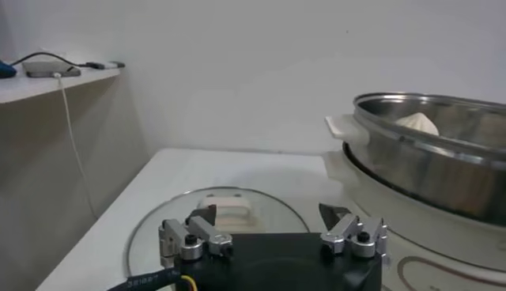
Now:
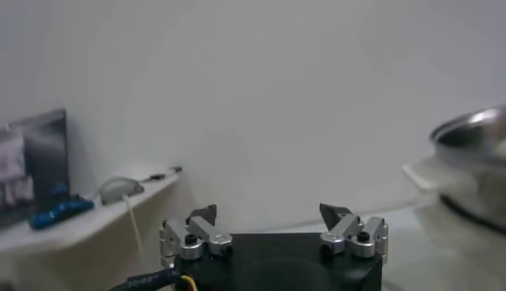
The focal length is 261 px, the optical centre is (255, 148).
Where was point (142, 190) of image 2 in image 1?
[78, 74]
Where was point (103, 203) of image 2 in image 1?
[28, 75]
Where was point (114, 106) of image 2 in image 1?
out of view
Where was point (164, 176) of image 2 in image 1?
[103, 67]
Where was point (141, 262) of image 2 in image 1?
[61, 149]
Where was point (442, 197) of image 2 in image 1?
[344, 144]
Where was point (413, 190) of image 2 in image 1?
[329, 143]
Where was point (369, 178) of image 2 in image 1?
[299, 124]
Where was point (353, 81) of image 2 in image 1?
[314, 32]
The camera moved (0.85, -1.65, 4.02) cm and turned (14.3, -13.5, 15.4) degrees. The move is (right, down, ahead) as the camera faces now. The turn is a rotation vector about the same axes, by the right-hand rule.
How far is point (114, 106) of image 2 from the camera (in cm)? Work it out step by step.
Match in image 1: out of view, so can't triangulate
Estimated depth ≈ 69.9 cm
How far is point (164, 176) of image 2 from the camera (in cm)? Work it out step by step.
Match in image 1: (103, 67)
Lens distortion: small
Corrected for the turn = (103, 67) rotated by (-14.3, 13.5, -15.4) degrees = (173, 168)
Shift in x = 173 − 164 = 9 px, too small to triangulate
Estimated depth ≈ 64.1 cm
